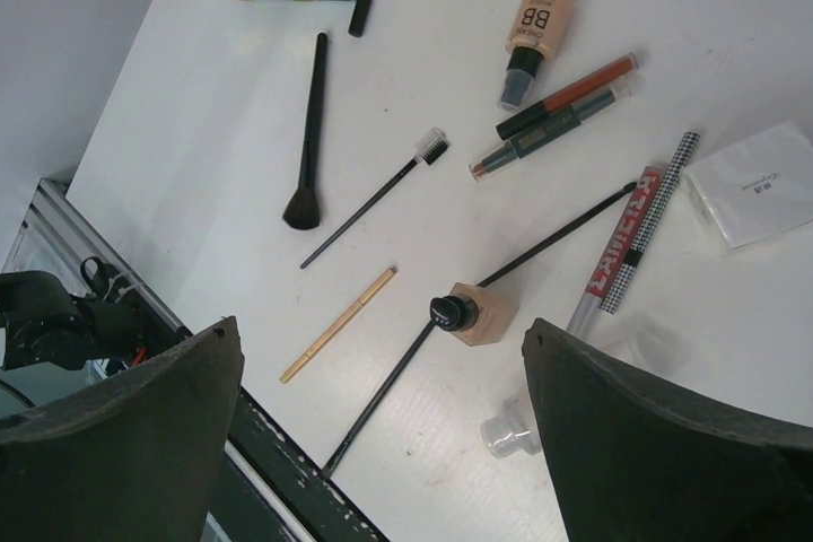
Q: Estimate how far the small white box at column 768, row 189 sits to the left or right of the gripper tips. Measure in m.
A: Around 0.204m right.
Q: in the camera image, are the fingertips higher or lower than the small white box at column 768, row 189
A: The fingertips are lower in the camera image.
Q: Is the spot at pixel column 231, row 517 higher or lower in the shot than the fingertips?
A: The spot at pixel column 231, row 517 is lower in the shot.
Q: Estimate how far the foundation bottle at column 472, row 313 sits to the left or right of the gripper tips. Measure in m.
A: Around 0.053m right.
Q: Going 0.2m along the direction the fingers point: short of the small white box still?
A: no
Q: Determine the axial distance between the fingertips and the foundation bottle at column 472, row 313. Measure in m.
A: Close to 0.084m.
